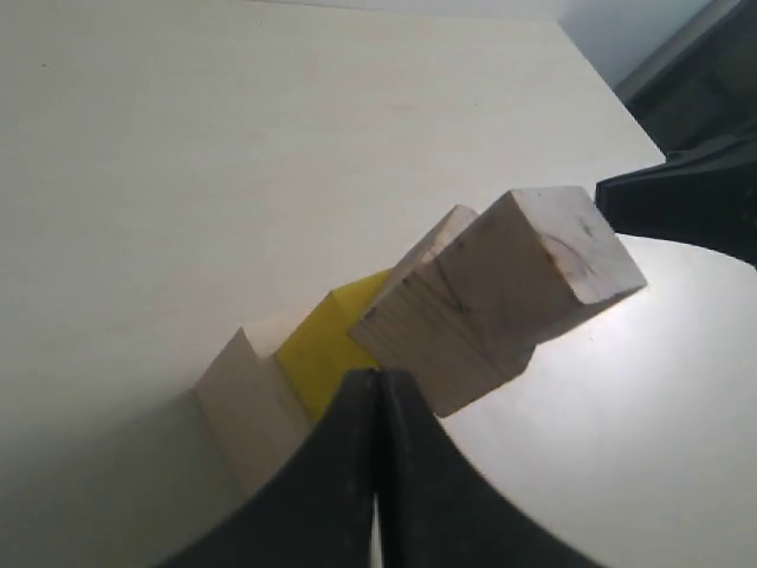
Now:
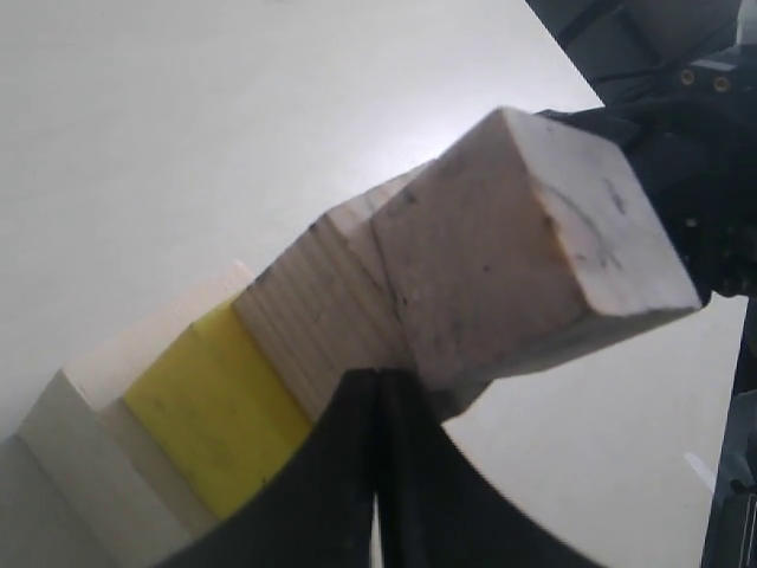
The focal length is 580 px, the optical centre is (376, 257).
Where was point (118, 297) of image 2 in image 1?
[268, 308]
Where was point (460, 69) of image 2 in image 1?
[562, 167]
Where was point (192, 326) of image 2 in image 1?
[331, 293]
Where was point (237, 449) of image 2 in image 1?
hidden
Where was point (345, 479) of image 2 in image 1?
on the gripper
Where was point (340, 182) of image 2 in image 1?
hidden
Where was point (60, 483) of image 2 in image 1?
[216, 427]
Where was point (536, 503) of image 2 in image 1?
[599, 555]
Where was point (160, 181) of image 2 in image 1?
[305, 231]
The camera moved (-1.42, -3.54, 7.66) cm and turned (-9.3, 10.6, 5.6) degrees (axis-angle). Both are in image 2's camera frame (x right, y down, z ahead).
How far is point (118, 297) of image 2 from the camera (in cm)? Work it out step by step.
Same point in image 1: (268, 308)
Lens distortion: small
Without the rotation = (268, 308) rotated by (9.3, -10.6, -5.6) degrees = (153, 230)
Disparity in y = 230 − 297 = -67 px
Pixels from centre = 230 − 257 = -27 px
Depth = (focal length × move down − pixels from centre × move ahead) ÷ disparity = (580 × (-3.54) − (-27) × 7.66) ÷ (-67) = (-2053.2 − (-206.82)) ÷ (-67) = -1846.38 ÷ (-67) = 27.6 cm
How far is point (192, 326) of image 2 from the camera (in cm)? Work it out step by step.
Same point in image 1: (331, 293)
Lens distortion: small
Without the rotation = (331, 293) rotated by (9.3, -10.6, -5.6) degrees = (219, 208)
Disparity in y = 208 − 326 = -118 px
Pixels from centre = 208 − 257 = -49 px
Depth = (focal length × move down − pixels from centre × move ahead) ÷ disparity = (580 × (-3.54) − (-49) × 7.66) ÷ (-118) = (-2053.2 − (-375.34)) ÷ (-118) = -1677.86 ÷ (-118) = 14.2 cm
